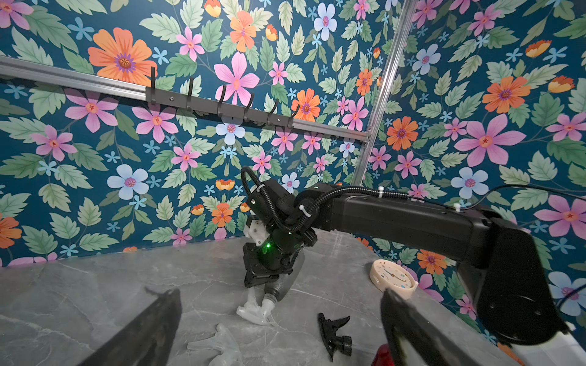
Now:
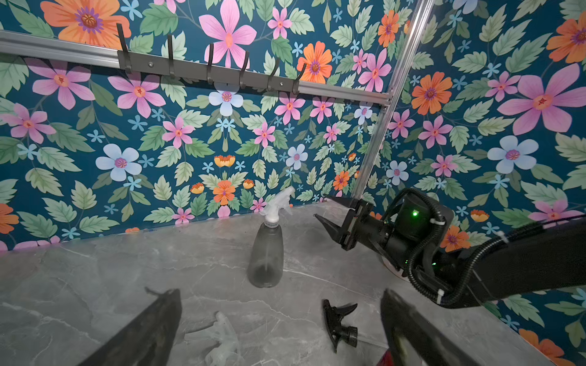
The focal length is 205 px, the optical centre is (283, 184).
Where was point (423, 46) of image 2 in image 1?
[392, 96]
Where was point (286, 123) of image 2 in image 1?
[281, 153]
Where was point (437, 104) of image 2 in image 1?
[408, 142]
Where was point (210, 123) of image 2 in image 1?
[214, 150]
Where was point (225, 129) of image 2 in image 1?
[228, 156]
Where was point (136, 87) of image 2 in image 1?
[154, 116]
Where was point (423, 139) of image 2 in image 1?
[398, 170]
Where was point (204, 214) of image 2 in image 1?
[201, 235]
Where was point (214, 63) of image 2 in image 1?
[224, 101]
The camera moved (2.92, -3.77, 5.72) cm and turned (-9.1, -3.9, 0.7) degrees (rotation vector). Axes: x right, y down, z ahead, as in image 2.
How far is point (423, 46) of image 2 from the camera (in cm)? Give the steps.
Same point in image 1: (392, 96)
Lens distortion: small, but non-square pixels can throw off triangulation
Estimated depth ≈ 63.9 cm
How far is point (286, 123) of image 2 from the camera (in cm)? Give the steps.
Same point in image 1: (281, 153)
Lens distortion: small
With the camera's turn undone = (281, 153) rotated by (9.1, 3.9, -0.7) degrees = (295, 118)
Shift in x = 295 - 286 = 9 px, too small to triangulate
Estimated depth ≈ 63.5 cm
